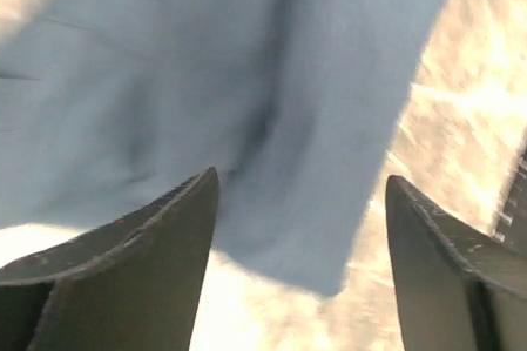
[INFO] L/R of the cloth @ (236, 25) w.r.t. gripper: left
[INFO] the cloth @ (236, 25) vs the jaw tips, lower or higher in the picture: higher
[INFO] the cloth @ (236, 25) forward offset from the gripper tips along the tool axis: 11 centimetres
